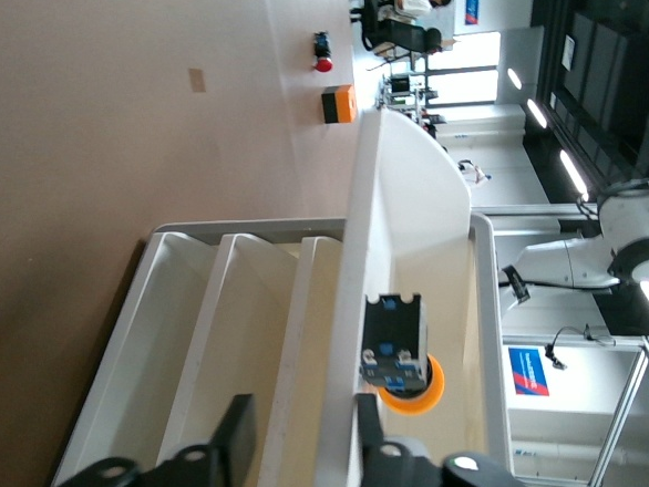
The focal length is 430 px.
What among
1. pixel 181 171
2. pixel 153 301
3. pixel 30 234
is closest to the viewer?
pixel 30 234

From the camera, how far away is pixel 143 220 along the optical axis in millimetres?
376

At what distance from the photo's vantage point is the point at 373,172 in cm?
20.7

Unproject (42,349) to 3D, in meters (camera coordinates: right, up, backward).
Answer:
(-0.181, -0.068, -0.276)

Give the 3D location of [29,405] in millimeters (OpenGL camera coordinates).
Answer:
(-184, -101, -266)

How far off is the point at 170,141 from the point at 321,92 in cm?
64.3

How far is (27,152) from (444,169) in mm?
261

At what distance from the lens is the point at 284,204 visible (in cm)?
73.4

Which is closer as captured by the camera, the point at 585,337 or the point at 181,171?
the point at 181,171

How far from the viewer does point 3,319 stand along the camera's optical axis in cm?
25.2

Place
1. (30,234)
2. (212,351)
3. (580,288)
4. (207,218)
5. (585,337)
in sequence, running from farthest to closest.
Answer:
(585,337), (580,288), (207,218), (212,351), (30,234)

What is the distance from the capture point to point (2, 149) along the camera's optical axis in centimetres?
25.6

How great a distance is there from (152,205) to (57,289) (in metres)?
0.122

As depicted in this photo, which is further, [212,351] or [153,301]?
[153,301]

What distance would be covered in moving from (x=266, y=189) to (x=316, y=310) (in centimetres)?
36.7

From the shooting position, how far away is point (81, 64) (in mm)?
315

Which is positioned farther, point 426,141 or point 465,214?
point 465,214

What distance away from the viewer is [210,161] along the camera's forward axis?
19.36 inches

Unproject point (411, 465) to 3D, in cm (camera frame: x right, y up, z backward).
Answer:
(2.3, -5.8, -11.0)

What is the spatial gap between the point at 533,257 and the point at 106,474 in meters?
0.911

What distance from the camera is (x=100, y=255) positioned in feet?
1.071

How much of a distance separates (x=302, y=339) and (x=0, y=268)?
0.188 metres

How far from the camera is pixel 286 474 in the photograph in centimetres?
26.8
